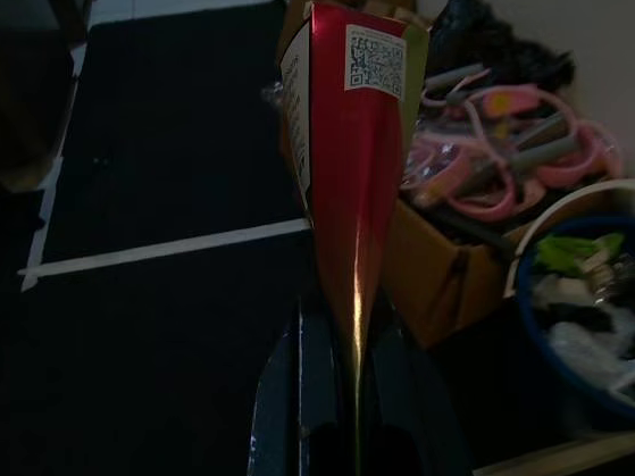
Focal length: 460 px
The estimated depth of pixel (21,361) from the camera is 34.9 in.
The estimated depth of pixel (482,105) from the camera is 28.8 in.
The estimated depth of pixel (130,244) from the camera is 42.0 in.
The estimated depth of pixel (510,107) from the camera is 28.6 in.
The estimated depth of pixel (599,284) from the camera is 26.3 in.
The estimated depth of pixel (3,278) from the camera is 39.8 in.
